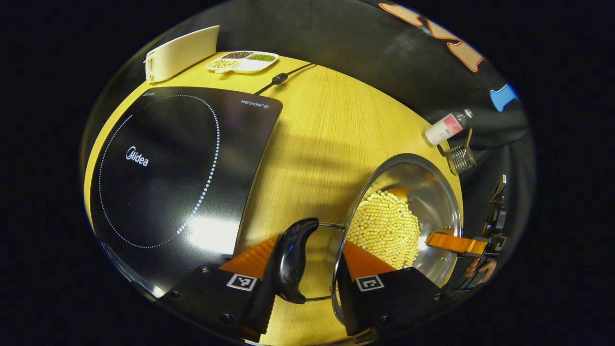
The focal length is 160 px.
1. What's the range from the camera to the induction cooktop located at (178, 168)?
96 millimetres.
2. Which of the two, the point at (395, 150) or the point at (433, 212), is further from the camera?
The point at (395, 150).
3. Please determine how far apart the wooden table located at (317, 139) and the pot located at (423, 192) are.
190 millimetres.
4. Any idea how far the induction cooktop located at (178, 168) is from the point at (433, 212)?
348 millimetres.
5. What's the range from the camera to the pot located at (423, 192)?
191 millimetres.
